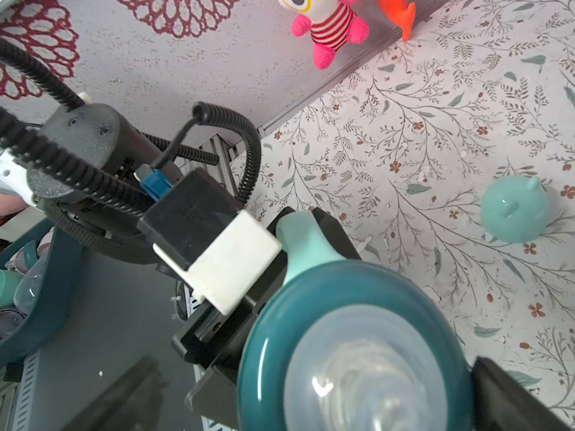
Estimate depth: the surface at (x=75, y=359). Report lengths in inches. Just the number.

23.7

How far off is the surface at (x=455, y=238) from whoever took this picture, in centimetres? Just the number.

37.5

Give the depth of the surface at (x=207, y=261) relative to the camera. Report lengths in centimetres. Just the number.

12.2

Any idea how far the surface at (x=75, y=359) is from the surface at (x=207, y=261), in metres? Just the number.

0.622

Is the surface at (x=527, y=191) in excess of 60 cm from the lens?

No.

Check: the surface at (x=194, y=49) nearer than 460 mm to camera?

No.

